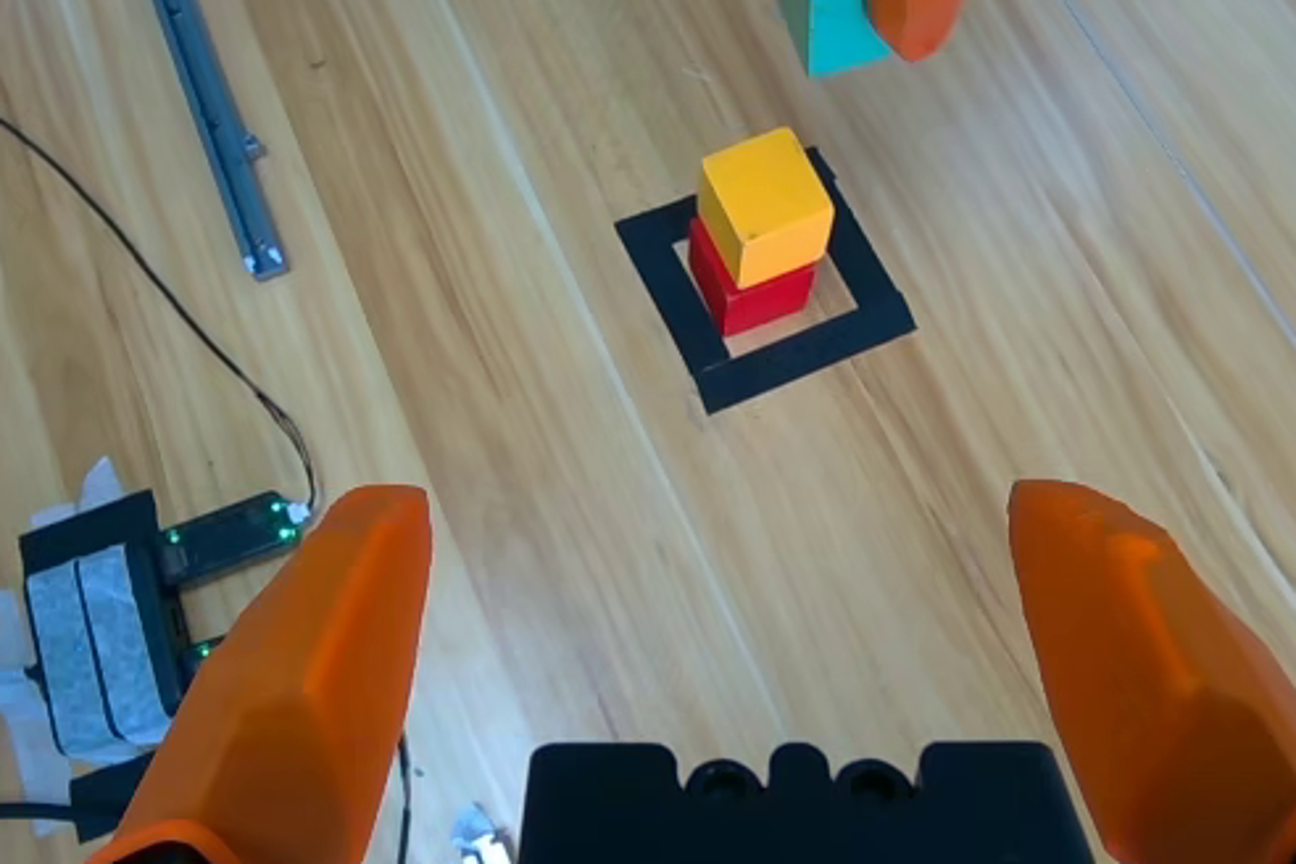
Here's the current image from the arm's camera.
range the red cube at pixel (738,309) to the yellow cube at pixel (767,209):
5.8 cm
the yellow cube at pixel (767,209) - width:
4.6 cm
the yellow cube at pixel (767,209) camera distance:
38.8 cm
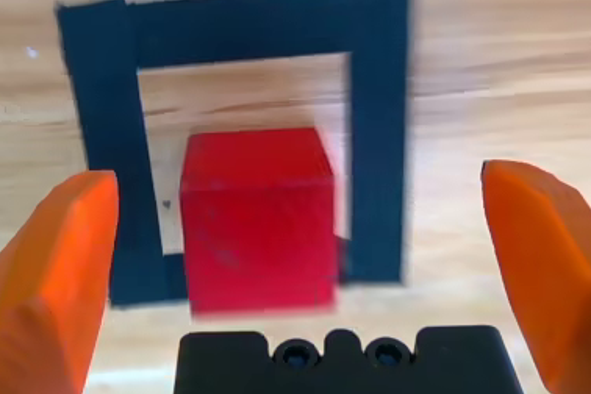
the red cube - width:
3.8 cm
the red cube camera distance:
15.3 cm
